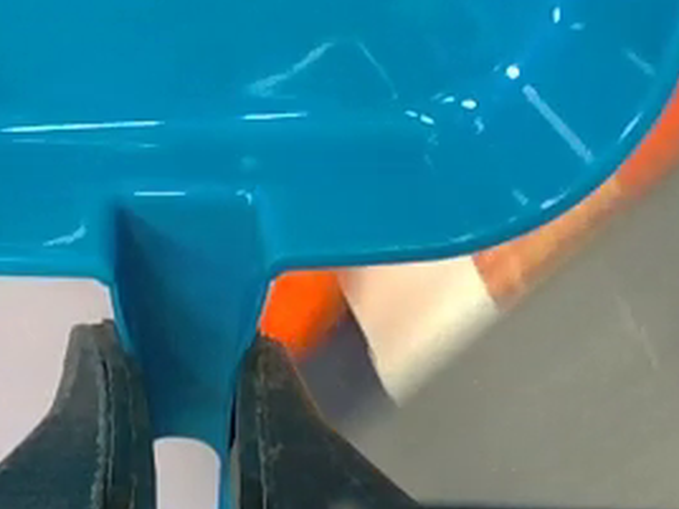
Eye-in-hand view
Give the 3D distance separating the spot at (62, 449) and the spot at (82, 446). Use m. Number only.
0.002
So how far away from us is the spot at (601, 251) in this picture? Use m. Number only.
0.506
Depth to the spot at (125, 208), please. Use m. Number only.
0.124
How far is the spot at (624, 289) from me, looking through this camera? Use m. Number only.
0.498
Of the two, the spot at (62, 449) and the spot at (495, 153), which is closest to the camera?
spot at (62, 449)
